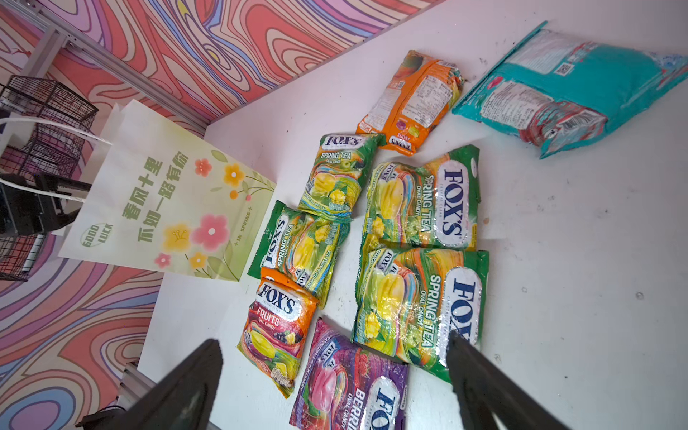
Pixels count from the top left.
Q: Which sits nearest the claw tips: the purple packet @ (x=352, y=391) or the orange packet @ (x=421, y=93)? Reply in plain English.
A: Of the purple packet @ (x=352, y=391) and the orange packet @ (x=421, y=93), the one with less distance to the fingertips is the purple packet.
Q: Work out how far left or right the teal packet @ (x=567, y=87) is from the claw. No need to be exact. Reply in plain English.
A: The lateral move that lines the hand up with the teal packet @ (x=567, y=87) is 26cm right.
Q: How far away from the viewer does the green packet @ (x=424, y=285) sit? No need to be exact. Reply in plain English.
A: The range from the camera to the green packet @ (x=424, y=285) is 27cm.
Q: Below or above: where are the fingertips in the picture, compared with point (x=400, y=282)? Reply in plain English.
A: The fingertips appear below point (x=400, y=282) in the picture.
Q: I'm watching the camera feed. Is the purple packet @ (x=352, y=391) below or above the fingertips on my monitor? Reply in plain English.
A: The purple packet @ (x=352, y=391) appears below the fingertips in the photo.
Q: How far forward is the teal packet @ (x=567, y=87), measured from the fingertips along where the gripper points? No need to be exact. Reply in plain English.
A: Moving straight along its axis, the tool tip reaches the level of the teal packet @ (x=567, y=87) after 22cm.
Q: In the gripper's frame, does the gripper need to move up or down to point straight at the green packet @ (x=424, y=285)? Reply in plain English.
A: To aim directly at the green packet @ (x=424, y=285), the end effector must shift, in its own frame, down.
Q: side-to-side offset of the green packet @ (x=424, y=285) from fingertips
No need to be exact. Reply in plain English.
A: The off-center distance of the green packet @ (x=424, y=285) from the gripper centerline is 11cm right.
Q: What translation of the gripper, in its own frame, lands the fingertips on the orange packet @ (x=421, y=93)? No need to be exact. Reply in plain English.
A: In the end effector's own frame, reaching the orange packet @ (x=421, y=93) takes a move of 14cm right, 8cm up and 32cm forward.
